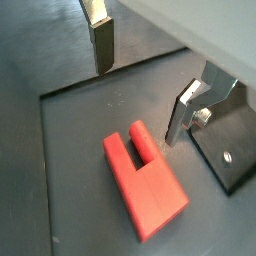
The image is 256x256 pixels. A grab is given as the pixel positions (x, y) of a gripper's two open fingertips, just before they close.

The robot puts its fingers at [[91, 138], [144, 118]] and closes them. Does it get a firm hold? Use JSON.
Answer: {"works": false, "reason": "misses"}

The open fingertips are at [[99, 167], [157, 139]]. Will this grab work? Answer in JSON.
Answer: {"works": true}

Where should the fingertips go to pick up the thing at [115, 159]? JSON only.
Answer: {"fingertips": [[111, 197], [167, 158]]}

